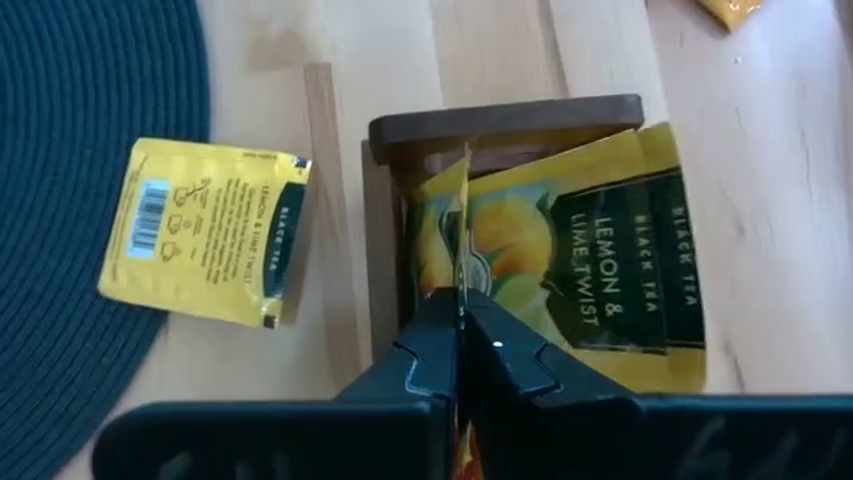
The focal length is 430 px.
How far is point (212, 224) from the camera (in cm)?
16.0
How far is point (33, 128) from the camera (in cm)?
17.8
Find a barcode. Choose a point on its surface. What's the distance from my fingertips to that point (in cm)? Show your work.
Where the fingertips would meet: at (465, 311), depth ≈ 10.9 cm
Barcode: at (155, 191), depth ≈ 16.6 cm
Ahead = object depth - fingertip depth = 16.6 - 10.9 = 5.7 cm
Right of the fingertips ≈ -11.4 cm
Down from the fingertips ≈ -3.6 cm
Total distance = √(ahead² + right² + down²) = √(5.7² + (-11.4)² + (-3.6)²) = 13.2 cm
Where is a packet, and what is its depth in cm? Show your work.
Pixel: (196, 262)
Edges: (187, 313), (220, 147)
Apparent span = √((220 - 187)² + (313 - 147)²) = 169 px
Physical span ≈ 6.4 cm
Distance = focal length × physical span / apparent span = 430 × 6.4 / 169 = 16.3 cm
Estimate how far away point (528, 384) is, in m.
0.062
